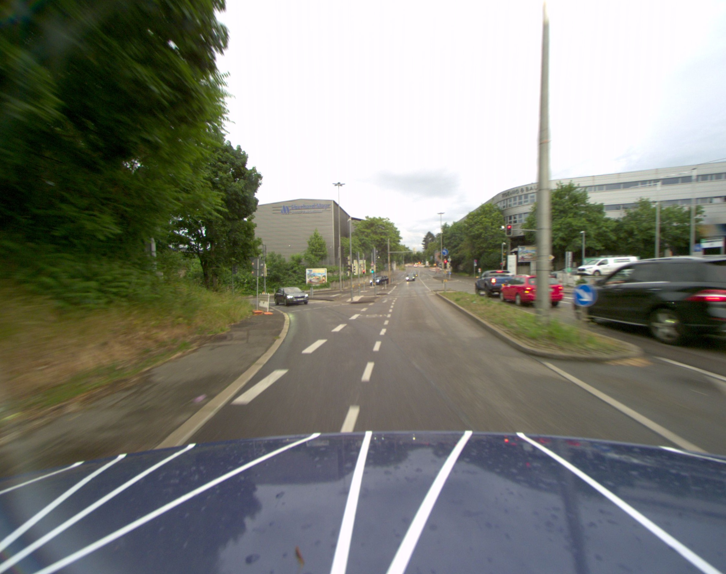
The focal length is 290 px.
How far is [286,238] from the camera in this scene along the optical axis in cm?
5960

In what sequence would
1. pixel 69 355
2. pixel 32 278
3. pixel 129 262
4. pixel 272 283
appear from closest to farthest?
pixel 69 355, pixel 32 278, pixel 129 262, pixel 272 283

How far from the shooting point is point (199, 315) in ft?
31.6

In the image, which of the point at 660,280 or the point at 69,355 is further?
the point at 660,280

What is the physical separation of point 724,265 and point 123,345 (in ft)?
38.1

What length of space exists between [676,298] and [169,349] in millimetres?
10912

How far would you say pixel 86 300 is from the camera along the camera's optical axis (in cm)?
612

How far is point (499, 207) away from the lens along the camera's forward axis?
59015 mm

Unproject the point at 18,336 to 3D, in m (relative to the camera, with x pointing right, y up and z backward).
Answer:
(-4.91, -0.70, -4.33)

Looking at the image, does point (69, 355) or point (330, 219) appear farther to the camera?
point (330, 219)

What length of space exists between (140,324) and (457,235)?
262 feet

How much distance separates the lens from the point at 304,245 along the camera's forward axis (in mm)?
59177

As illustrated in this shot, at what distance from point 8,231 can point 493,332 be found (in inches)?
457

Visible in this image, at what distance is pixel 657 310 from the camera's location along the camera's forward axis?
6055mm

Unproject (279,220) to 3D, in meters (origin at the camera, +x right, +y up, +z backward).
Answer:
(-16.70, 13.45, -59.57)

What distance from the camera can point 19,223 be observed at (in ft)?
23.9

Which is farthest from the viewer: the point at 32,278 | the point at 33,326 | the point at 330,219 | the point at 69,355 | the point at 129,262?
the point at 330,219

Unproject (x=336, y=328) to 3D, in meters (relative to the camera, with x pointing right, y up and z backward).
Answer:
(-0.95, -1.52, -10.96)

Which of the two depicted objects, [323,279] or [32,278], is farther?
[323,279]

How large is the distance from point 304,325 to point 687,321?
35.8 ft

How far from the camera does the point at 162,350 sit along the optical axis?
7.06m

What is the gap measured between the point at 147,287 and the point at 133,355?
2.64m

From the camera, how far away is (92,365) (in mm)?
5218
